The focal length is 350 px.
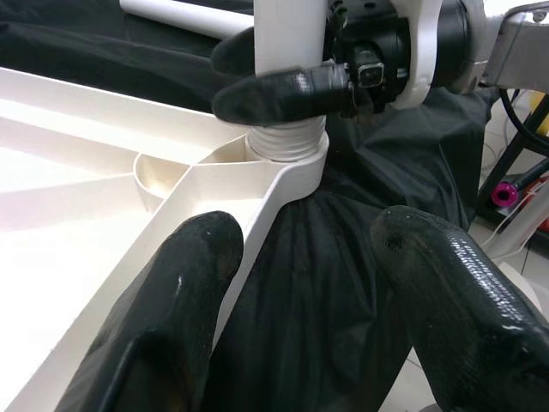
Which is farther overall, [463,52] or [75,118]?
[75,118]

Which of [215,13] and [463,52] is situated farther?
[215,13]

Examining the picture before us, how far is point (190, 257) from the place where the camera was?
73mm

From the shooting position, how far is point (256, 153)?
0.675 feet

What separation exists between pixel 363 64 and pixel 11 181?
218 millimetres

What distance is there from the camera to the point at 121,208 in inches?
7.91

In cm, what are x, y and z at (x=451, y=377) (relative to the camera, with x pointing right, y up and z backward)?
(3.2, -3.2, -6.4)

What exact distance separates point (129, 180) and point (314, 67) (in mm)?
119

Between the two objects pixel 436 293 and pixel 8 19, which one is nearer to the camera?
pixel 436 293

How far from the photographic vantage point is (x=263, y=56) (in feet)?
0.567

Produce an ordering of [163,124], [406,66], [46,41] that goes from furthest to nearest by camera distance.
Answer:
[46,41] → [163,124] → [406,66]

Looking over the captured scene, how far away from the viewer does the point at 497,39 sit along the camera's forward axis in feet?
0.566

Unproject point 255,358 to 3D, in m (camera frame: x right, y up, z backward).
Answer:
(-0.011, -0.071, -0.159)

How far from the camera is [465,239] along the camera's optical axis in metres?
0.070

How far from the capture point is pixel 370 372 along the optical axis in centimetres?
16.2

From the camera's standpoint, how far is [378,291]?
0.609 ft

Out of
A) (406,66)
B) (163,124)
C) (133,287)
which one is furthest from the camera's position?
(163,124)

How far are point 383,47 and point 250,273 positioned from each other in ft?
0.427

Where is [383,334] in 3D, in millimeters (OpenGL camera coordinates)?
(53, -65, -174)

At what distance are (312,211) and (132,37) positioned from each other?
0.914 ft

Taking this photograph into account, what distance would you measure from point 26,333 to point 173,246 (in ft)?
0.428

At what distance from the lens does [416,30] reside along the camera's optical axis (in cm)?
15.6

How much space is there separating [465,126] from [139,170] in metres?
0.252
